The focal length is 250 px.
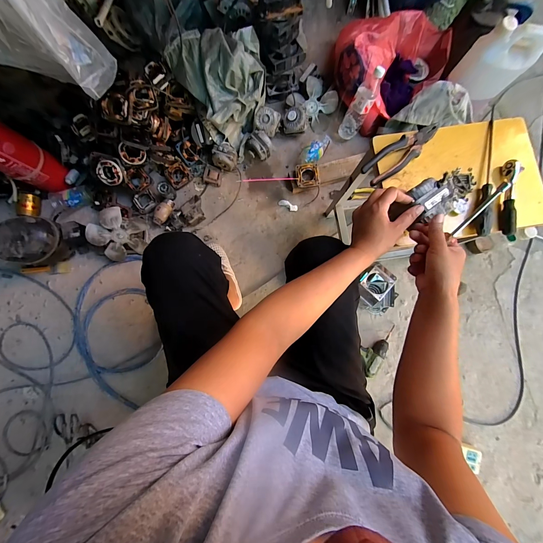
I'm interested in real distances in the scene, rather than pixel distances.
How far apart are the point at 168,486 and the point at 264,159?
98.0cm

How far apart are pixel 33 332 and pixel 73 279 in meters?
0.231

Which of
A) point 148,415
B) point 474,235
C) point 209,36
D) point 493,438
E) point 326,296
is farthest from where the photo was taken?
point 493,438

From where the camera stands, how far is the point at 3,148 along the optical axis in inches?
27.05

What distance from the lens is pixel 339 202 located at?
31.14 inches

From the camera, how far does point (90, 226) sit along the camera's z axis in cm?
81.8

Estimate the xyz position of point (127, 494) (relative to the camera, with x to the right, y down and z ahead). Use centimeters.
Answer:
(-8.5, 13.2, 14.9)

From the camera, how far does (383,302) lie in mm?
897

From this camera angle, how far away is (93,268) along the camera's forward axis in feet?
2.968

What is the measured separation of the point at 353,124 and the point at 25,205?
1195mm

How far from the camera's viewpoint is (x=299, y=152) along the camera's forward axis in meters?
0.962

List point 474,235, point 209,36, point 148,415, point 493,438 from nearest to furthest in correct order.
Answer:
point 148,415, point 474,235, point 209,36, point 493,438

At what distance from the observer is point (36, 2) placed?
1.348 feet

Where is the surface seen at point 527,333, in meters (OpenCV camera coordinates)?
(0.926, 0.226, 0.911)

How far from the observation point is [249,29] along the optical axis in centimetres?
77.5

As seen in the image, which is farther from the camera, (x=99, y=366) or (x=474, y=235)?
(x=99, y=366)

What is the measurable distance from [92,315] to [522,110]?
5.947 ft

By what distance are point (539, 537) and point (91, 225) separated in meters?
1.793

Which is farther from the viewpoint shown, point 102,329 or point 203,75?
point 102,329

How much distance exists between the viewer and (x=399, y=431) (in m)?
0.376

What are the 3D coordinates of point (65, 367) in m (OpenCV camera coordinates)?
(-0.727, 0.338, 0.889)

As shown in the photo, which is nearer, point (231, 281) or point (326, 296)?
point (326, 296)

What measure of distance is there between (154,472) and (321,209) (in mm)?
910
